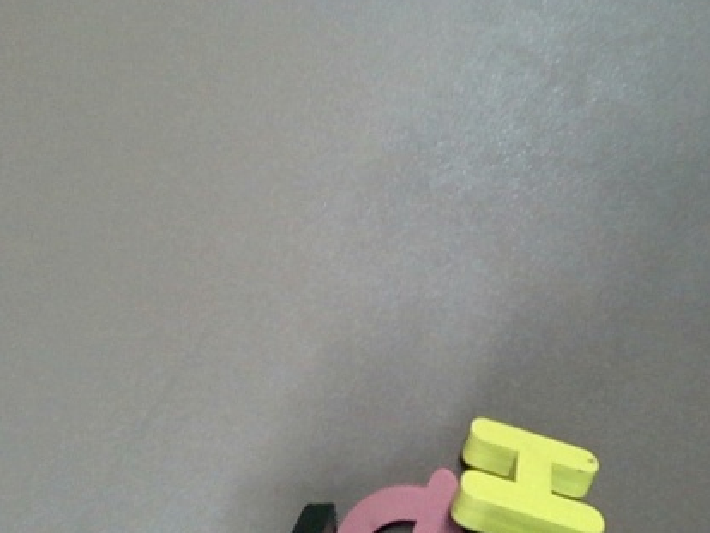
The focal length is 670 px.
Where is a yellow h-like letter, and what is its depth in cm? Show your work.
Location: (518, 494)
Edges: (467, 471), (597, 510)
Size in the image = √((597 - 467)² + (510 - 471)²) = 136 px
Physical size ≈ 3.1 cm
Depth = focal length × physical size / size in the image = 670 × 3.1 / 136 = 15.3 cm
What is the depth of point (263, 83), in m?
0.177
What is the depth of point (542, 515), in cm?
13.9
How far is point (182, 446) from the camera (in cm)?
16.2
